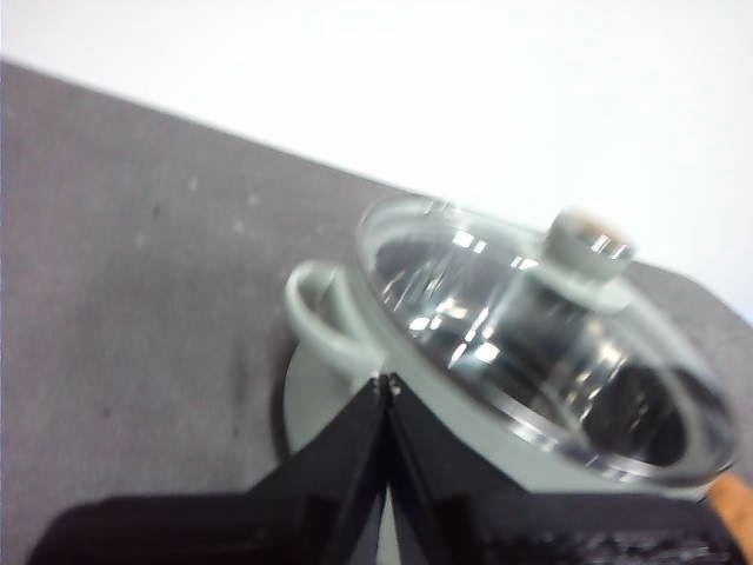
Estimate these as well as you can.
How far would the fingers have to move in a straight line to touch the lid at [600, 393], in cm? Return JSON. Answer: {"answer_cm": 30.2}
